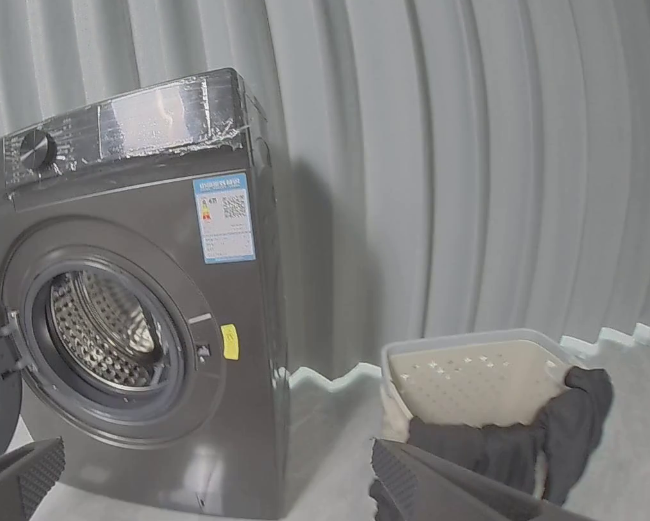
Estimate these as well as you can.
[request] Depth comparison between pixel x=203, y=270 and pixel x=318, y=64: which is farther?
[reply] pixel x=318, y=64
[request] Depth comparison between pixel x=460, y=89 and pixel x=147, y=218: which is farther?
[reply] pixel x=460, y=89
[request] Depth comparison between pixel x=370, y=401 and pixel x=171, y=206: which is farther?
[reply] pixel x=370, y=401
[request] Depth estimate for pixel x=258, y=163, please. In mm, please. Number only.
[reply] 442
